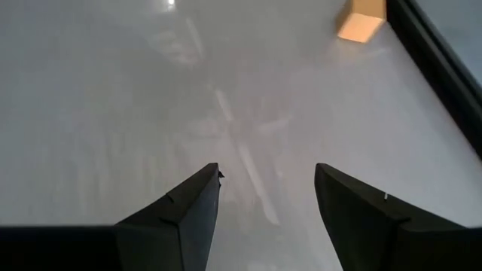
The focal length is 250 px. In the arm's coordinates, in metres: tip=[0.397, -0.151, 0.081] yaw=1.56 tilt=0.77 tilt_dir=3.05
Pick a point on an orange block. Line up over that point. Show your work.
Orange block: at (361, 23)
Going straight down, the gripper lands at: (246, 202)
Offset right in the picture ≈ 0.105 m
Offset up in the picture ≈ 0.158 m
Picture right, in the arm's axes = (cos(yaw), sin(yaw)) = (cos(1.56), sin(1.56)) = (0.011, 1.000)
Picture up, in the arm's axes = (-sin(yaw), cos(yaw)) = (-1.000, 0.011)
Move = offset right × picture right + offset up × picture up = 0.105 × (0.011, 1.000) + 0.158 × (-1.000, 0.011) = (-0.157, 0.107) m
Goal = tip + move = (0.397, -0.151) + (-0.157, 0.107) = (0.240, -0.044) m
Distance to move = √((-0.157)² + 0.107²) = 0.190 m
Lined up before moving (within 0.02 m)? 0.190 ≥ 0.02, so no
